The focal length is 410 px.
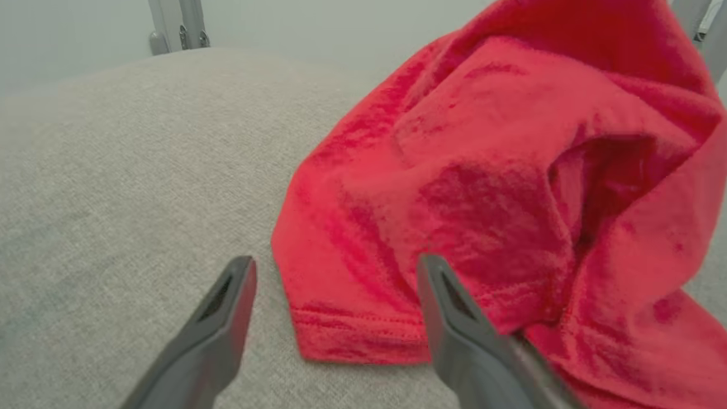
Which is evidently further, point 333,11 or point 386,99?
point 333,11

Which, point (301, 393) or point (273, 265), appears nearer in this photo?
point (301, 393)

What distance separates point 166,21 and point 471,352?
1186 mm

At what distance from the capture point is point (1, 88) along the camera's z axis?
79.5cm

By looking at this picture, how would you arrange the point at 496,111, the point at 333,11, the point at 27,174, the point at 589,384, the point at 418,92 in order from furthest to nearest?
the point at 333,11
the point at 27,174
the point at 418,92
the point at 496,111
the point at 589,384

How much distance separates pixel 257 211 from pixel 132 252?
0.232ft

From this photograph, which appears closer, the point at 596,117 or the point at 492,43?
the point at 596,117

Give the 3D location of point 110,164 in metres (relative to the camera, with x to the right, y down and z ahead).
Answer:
(-0.178, -0.029, 0.273)

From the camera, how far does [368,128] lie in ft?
0.802

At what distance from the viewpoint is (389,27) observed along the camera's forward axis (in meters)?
0.748

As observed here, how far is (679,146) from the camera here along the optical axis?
15.2 cm

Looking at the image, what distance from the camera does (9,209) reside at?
23.3 centimetres

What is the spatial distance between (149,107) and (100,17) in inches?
30.42

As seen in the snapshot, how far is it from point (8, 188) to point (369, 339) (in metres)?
0.268

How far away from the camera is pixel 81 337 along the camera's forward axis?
0.165 m

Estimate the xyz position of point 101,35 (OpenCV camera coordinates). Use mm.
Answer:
(-617, -399, 922)

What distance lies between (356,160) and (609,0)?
5.20 inches

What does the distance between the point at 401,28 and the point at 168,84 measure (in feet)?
1.498

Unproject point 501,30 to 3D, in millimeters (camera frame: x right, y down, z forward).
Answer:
(63, -81, 203)

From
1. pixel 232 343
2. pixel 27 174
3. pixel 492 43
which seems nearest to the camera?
pixel 232 343

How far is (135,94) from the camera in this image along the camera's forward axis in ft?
1.259

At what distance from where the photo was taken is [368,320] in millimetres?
155

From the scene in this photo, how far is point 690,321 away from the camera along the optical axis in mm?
170
